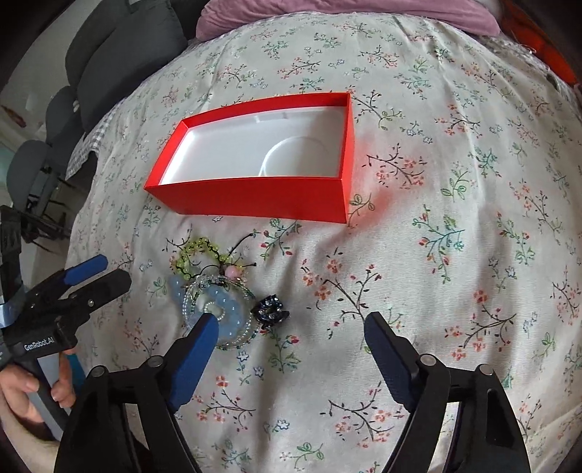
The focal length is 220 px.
- the spot at [298, 387] camera range: 137 mm
- farther-by the spot at [406, 93] vs the spot at [413, 381]: 117 mm
- which nearer the spot at [152, 124] or the spot at [336, 269]: The spot at [336, 269]
- measured depth of the spot at [410, 281]: 140 mm
- range to the spot at [135, 285]: 215 mm
- the spot at [152, 124] / the spot at [413, 381] distance: 487 mm
